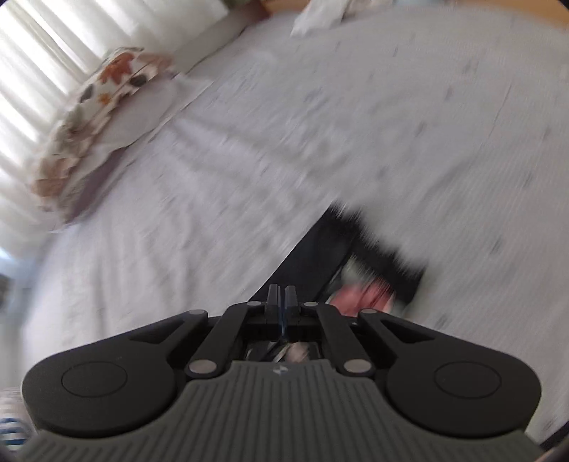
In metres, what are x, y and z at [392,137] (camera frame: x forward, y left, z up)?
(0.289, -0.134, 0.107)

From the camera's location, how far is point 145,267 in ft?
1.352

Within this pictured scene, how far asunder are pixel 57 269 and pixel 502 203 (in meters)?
1.237

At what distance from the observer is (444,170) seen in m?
0.232

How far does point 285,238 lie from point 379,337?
22.8cm

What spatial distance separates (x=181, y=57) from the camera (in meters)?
1.086

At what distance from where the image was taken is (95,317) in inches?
16.78

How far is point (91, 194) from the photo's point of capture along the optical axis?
76.4 cm

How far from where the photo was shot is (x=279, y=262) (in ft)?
0.925

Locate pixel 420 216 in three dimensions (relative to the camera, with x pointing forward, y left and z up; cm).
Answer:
(22.6, -13.0, 0.9)

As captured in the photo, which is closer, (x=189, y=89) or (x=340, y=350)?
(x=340, y=350)

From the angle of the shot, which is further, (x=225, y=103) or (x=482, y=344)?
(x=225, y=103)

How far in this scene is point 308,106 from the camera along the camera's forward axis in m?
0.410

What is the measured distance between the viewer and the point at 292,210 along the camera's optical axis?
0.312 m

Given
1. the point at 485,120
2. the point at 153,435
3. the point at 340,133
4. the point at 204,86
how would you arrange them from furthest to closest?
the point at 204,86 > the point at 340,133 > the point at 485,120 > the point at 153,435

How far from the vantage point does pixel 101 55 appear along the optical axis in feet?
2.821

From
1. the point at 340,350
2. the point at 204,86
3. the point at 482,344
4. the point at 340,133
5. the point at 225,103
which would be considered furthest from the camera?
the point at 204,86

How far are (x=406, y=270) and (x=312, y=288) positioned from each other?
0.089 meters

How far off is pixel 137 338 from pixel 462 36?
57.9 cm

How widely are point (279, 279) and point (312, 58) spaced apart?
49.5cm

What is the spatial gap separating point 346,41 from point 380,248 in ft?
1.629

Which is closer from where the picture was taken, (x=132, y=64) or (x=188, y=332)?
(x=188, y=332)

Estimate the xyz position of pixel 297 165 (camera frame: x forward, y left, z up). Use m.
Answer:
(0.348, -0.022, 0.080)
